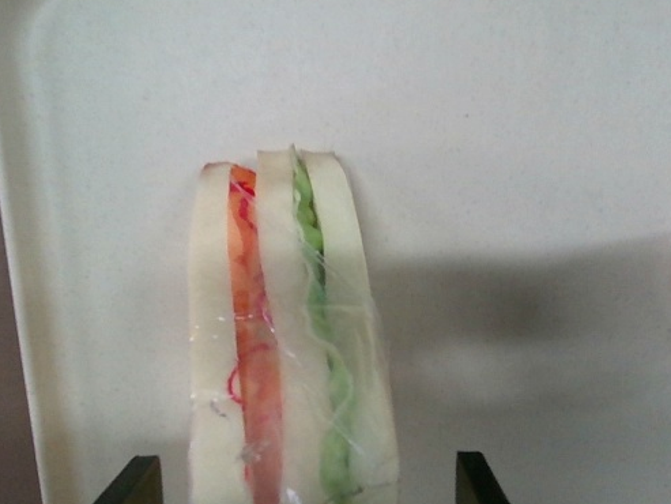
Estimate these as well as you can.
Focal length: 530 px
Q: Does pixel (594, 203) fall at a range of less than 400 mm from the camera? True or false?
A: True.
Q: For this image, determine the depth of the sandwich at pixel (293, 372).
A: Approximately 122 mm.
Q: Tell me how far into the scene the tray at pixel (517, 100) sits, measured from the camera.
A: Approximately 177 mm.
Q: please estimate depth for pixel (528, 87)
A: Approximately 177 mm.
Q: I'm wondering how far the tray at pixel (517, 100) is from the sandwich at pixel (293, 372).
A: Approximately 120 mm.
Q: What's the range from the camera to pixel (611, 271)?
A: Approximately 183 mm.
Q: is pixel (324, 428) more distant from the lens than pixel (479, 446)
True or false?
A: False.
